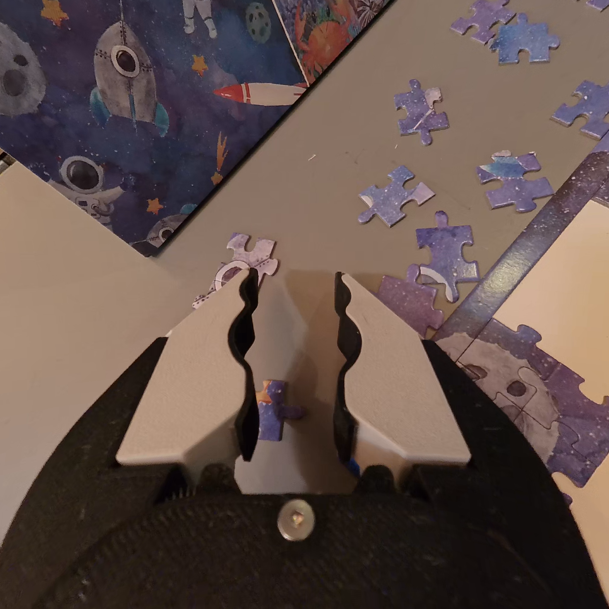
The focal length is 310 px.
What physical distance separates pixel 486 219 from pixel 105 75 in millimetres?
193

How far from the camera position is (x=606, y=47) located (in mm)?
186

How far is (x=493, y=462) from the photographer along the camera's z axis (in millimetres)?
63

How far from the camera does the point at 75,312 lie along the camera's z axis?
0.601 ft

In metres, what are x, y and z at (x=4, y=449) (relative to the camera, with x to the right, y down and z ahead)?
(-0.161, 0.077, 0.163)

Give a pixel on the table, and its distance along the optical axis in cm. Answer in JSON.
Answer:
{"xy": [31, 338], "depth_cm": 18.2}

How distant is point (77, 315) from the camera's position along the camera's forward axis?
183 millimetres

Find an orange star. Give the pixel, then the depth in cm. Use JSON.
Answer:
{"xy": [272, 408], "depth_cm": 15.0}

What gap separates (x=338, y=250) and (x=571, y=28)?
0.20m

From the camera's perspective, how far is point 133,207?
0.17 meters

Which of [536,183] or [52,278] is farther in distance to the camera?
[52,278]

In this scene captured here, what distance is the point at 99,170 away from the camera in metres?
0.15

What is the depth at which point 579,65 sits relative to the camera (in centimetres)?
18.5

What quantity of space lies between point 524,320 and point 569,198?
0.07 m

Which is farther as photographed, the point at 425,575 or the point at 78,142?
the point at 78,142

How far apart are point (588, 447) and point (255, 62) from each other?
0.812 ft

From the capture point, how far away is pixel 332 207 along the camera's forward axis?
180 millimetres

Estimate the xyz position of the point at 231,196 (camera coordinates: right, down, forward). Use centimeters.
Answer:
(-4.5, -6.6, 19.3)

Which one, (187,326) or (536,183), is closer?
(187,326)
